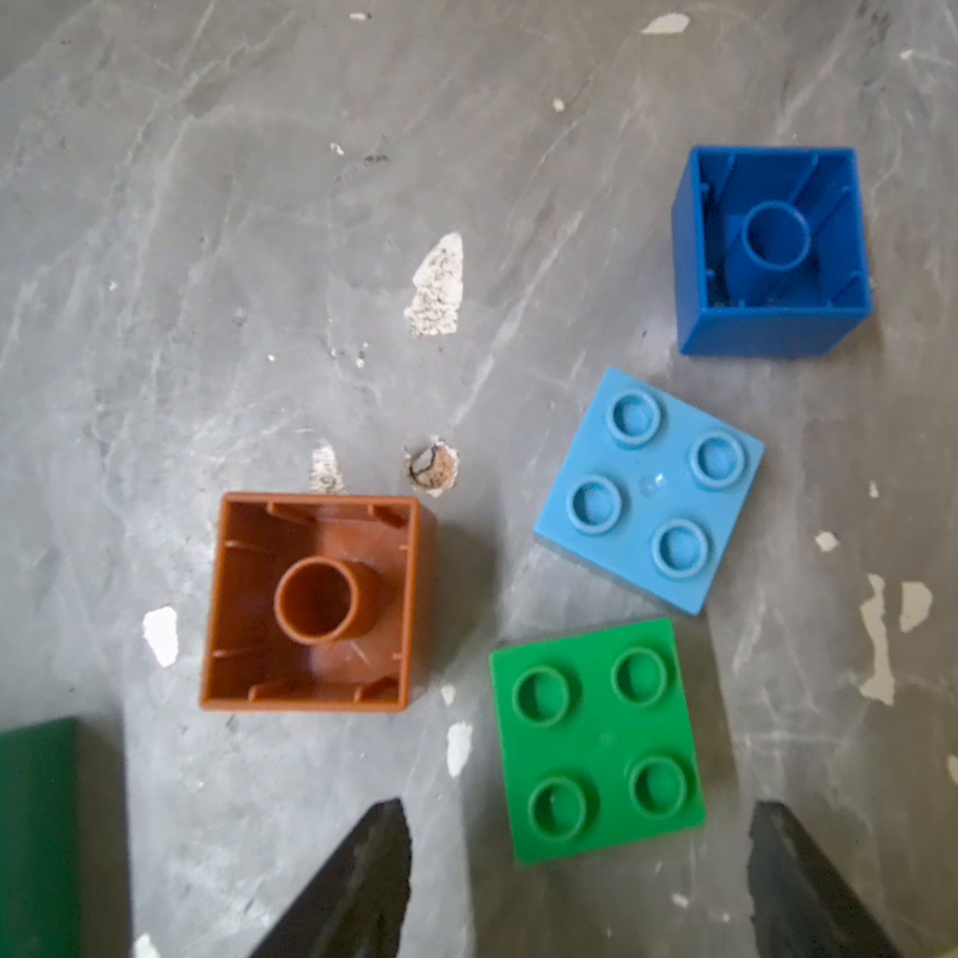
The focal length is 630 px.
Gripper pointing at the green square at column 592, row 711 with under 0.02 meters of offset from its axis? yep
